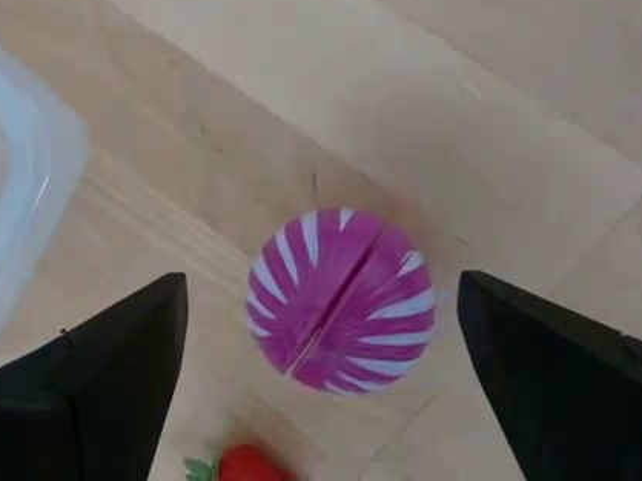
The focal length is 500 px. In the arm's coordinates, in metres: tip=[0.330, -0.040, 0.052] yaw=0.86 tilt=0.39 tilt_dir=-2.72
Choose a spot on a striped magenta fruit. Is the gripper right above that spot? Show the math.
Striped magenta fruit: at (341, 301)
Spot straight below the gripper: (344, 262)
Offset right in the picture ≈ 0.000 m
Offset up in the picture ≈ -0.011 m
Picture right, in the arm's axes = (cos(yaw), sin(yaw)) = (cos(0.86), sin(0.86)) = (0.652, 0.758)
Picture up, in the arm's axes = (-sin(yaw), cos(yaw)) = (-0.758, 0.652)
Move = offset right × picture right + offset up × picture up = 0.000 × (0.652, 0.758) + (-0.011) × (-0.758, 0.652) = (0.008, -0.007) m
New position = tip + move = (0.330, -0.040) + (0.008, -0.007) = (0.338, -0.047) m
Distance to move = √(0.008² + (-0.007)²) = 0.011 m
Lined up (within 0.02 m)? 0.011 < 0.02, so yes
